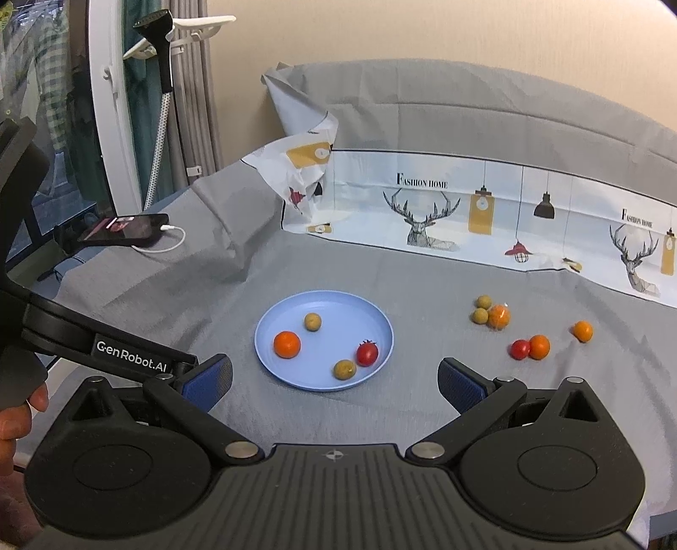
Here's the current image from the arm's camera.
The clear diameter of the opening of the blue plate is 18 cm.
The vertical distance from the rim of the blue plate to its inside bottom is 2 cm.
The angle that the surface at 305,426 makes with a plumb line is 90 degrees.
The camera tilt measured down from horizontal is 35 degrees.
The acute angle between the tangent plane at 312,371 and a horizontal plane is 2 degrees.
